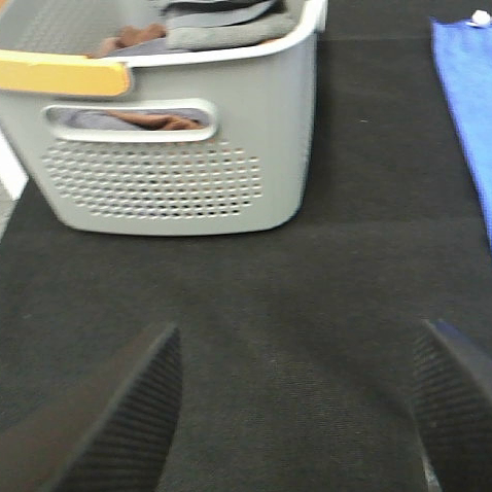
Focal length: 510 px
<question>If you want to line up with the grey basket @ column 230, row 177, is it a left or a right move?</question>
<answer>Left.</answer>
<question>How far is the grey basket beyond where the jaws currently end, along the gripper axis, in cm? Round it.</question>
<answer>28 cm.</answer>
